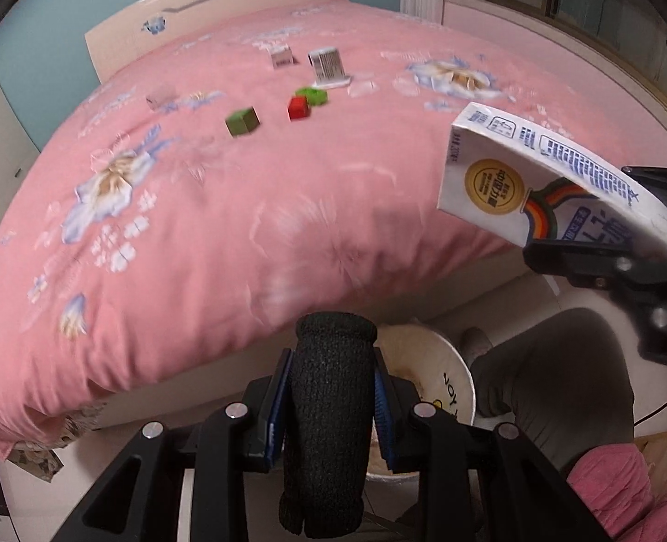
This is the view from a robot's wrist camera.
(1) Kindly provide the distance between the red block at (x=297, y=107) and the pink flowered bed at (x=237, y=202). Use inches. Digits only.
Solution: 7.1
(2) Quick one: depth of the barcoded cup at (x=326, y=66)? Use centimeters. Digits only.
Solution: 34.2
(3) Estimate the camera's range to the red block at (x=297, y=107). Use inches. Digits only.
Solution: 12.4
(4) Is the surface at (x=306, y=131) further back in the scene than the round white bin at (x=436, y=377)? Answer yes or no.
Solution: no
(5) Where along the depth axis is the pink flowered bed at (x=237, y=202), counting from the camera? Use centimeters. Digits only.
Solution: 22.2
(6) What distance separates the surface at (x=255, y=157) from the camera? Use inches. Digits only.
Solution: 10.4
